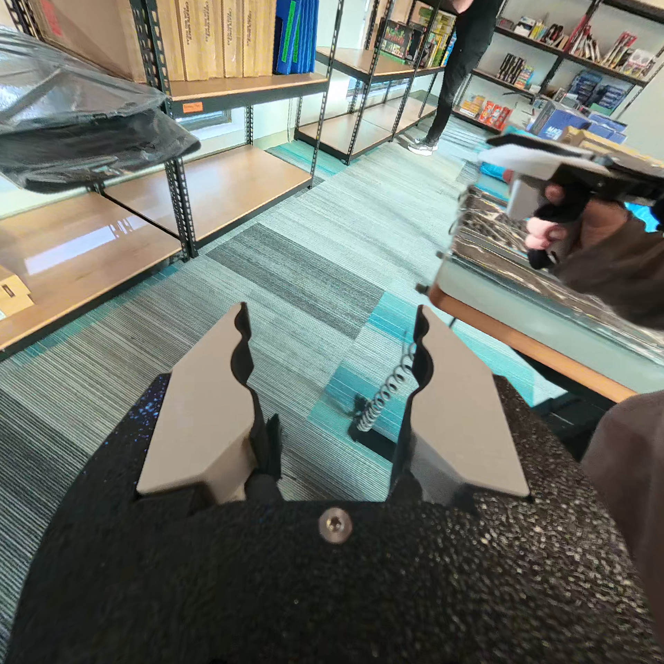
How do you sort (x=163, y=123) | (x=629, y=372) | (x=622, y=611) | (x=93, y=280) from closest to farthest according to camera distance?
(x=622, y=611) < (x=629, y=372) < (x=163, y=123) < (x=93, y=280)

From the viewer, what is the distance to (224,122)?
82.40 inches

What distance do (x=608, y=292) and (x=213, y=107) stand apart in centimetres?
141.4

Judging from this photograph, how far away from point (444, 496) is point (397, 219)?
240.5cm

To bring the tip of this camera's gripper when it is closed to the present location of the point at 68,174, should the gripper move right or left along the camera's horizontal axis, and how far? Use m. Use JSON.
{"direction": "left", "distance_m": 0.628}

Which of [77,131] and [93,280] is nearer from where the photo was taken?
[77,131]

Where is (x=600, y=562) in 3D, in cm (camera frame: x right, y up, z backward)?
(4.7, -4.0, -4.9)

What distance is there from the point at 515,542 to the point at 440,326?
75 millimetres

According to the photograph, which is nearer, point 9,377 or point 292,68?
point 9,377

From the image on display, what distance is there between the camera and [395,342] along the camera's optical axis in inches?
56.10

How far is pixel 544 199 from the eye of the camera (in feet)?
0.889

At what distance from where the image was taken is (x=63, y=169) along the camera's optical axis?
660 millimetres

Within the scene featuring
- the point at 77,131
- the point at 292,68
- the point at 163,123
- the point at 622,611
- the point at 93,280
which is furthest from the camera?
the point at 292,68

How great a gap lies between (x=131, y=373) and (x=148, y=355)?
0.089m

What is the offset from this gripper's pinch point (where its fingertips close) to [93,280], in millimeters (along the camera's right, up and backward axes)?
(-965, 192, -973)

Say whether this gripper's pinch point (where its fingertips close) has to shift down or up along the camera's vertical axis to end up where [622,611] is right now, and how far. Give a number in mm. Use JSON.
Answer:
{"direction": "down", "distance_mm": 59}

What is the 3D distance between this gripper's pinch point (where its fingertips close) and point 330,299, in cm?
136.3

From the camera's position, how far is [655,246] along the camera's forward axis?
0.263 m

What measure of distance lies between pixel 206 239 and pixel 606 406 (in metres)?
1.622

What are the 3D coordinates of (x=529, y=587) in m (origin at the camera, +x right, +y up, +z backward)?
(0.030, -0.039, -0.043)

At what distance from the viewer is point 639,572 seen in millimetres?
203

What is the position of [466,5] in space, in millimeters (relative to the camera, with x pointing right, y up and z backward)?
(1257, 3066, -2612)

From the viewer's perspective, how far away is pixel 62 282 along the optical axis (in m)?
1.084

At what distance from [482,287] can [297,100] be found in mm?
2905

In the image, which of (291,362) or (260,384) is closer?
(260,384)

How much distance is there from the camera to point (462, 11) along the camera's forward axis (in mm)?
2663

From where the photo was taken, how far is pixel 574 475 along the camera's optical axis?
62 mm
